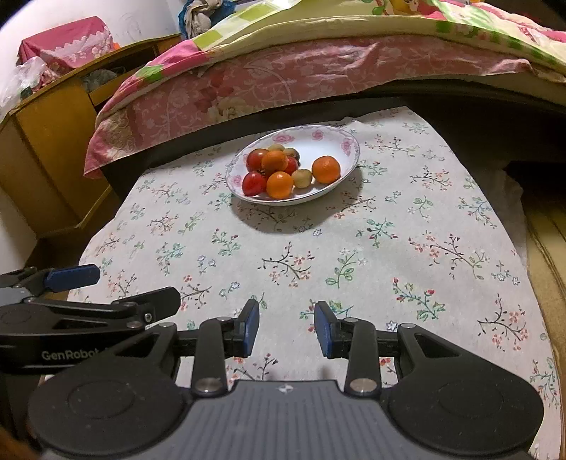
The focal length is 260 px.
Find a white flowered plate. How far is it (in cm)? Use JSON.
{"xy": [313, 141], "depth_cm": 37.7}
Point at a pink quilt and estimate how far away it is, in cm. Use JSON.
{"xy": [305, 70], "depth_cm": 37.0}
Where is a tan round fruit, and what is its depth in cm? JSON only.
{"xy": [301, 176], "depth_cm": 30.6}
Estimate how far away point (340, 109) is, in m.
0.41
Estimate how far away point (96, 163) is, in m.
0.46
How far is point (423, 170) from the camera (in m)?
0.30
